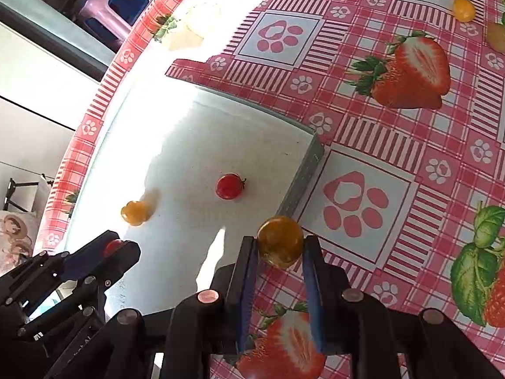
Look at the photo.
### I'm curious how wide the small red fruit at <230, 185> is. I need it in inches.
About 0.8 in.

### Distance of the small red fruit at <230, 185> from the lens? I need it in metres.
About 0.195 m.

